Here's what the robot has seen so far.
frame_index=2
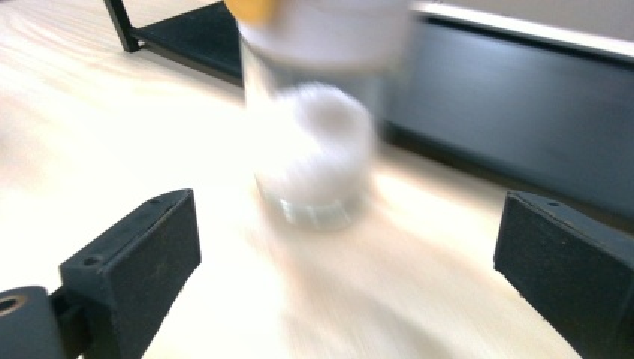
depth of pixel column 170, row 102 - 22.8 centimeters
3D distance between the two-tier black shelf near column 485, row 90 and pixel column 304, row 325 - 20.4 centimeters
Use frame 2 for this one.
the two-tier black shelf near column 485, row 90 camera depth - 23.2 centimeters
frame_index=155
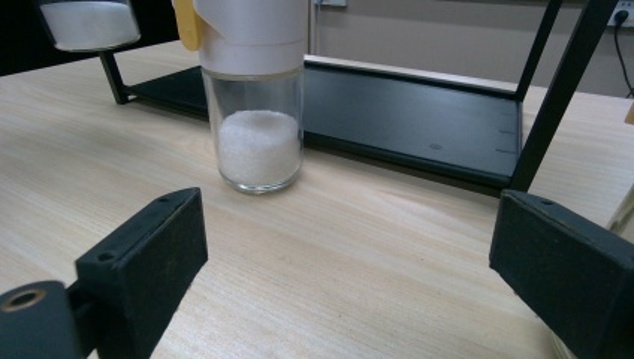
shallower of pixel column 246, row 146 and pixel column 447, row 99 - Pixel column 246, row 146
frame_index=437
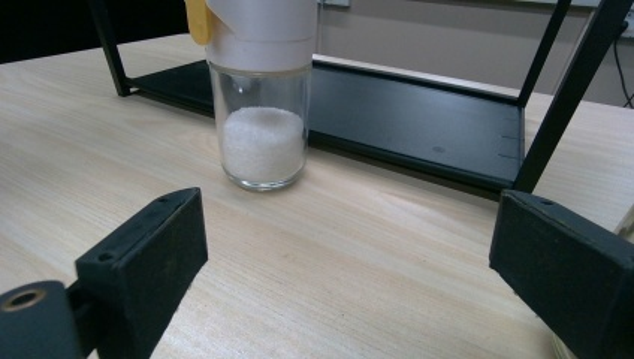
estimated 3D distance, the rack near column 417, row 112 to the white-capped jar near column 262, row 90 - 19.5 centimeters
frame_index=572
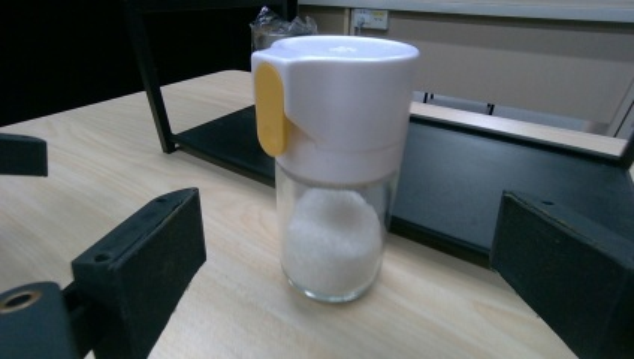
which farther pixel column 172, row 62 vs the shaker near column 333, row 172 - Pixel column 172, row 62
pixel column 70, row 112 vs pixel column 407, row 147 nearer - Pixel column 407, row 147
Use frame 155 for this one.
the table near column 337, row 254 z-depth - 17.5 centimeters
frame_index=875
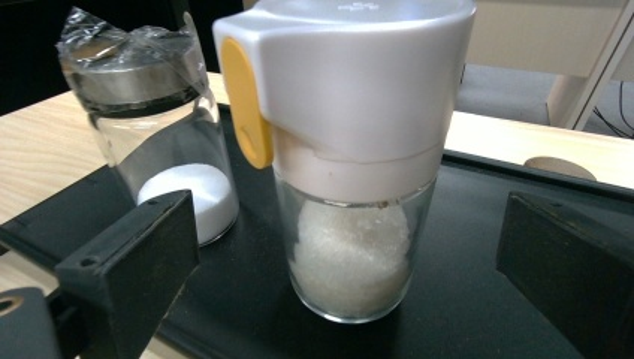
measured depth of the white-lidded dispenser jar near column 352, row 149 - 8.4 centimeters
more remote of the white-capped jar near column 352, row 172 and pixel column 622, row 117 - Pixel column 622, row 117
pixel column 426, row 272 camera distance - 17.2 centimeters
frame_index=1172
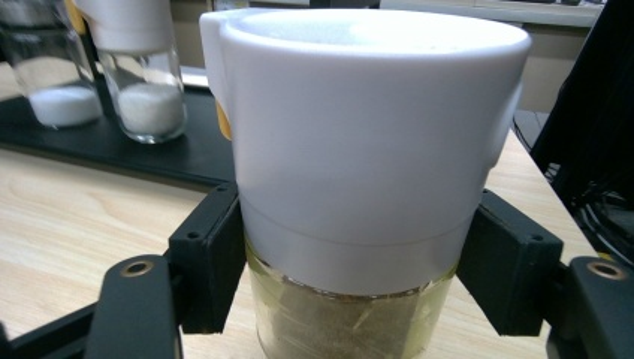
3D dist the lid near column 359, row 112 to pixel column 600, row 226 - 150.3 centimeters
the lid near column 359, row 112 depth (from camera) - 4.2 centimeters
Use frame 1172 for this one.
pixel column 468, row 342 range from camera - 15.7 centimeters
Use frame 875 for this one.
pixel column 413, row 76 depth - 7.5 centimeters
